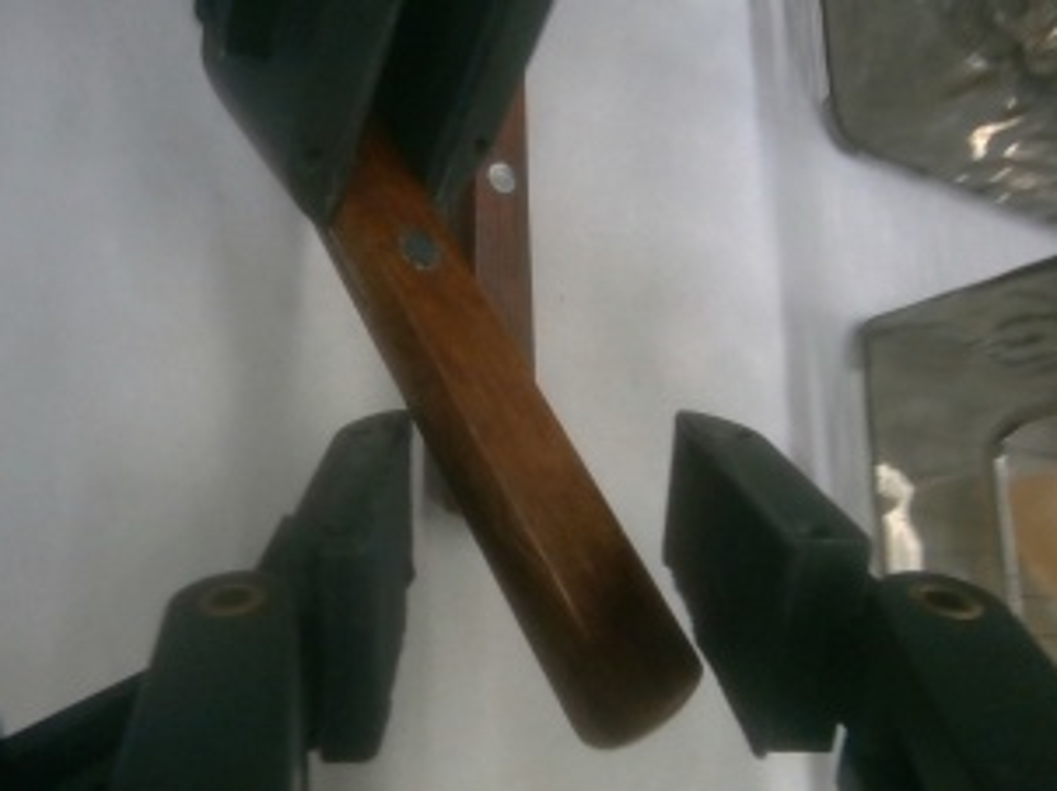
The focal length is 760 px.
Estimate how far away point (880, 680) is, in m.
0.063
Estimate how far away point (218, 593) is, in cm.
6.6
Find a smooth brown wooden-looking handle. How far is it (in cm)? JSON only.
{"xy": [614, 652], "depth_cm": 8.3}
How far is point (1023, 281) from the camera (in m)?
0.158
